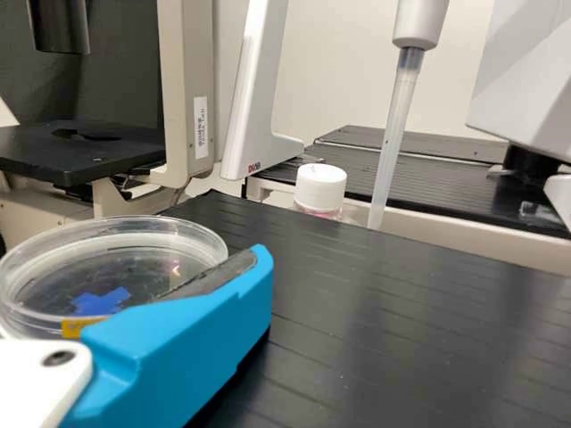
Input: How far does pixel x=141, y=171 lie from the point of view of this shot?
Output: 32.3 centimetres
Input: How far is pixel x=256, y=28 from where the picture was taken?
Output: 32.4 centimetres
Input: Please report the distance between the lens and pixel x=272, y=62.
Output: 35.0 centimetres
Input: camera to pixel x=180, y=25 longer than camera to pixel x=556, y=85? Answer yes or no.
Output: no
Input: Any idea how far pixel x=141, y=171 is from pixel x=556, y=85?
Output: 34.3 centimetres
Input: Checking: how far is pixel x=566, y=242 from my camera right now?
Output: 28.3 centimetres
